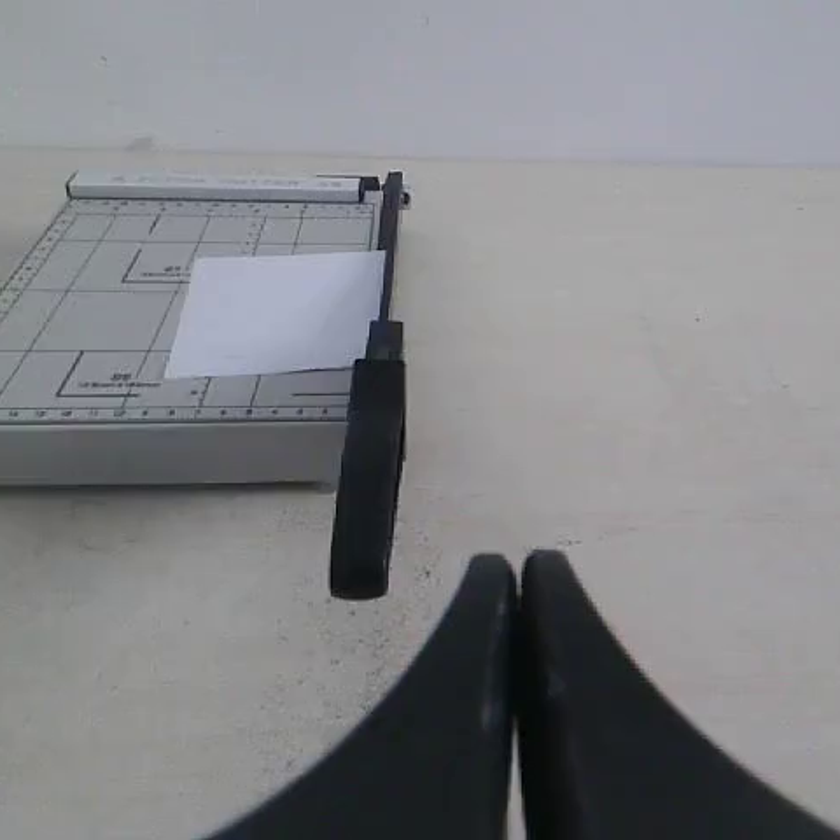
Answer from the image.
Prompt: Relative to my gripper, is the paper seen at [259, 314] on the left or the right?
Response: Left.

Prompt: Along the gripper's pointing direction, how far is the fingertip plane from the paper (cm)?
Response: Approx. 29.9 cm.

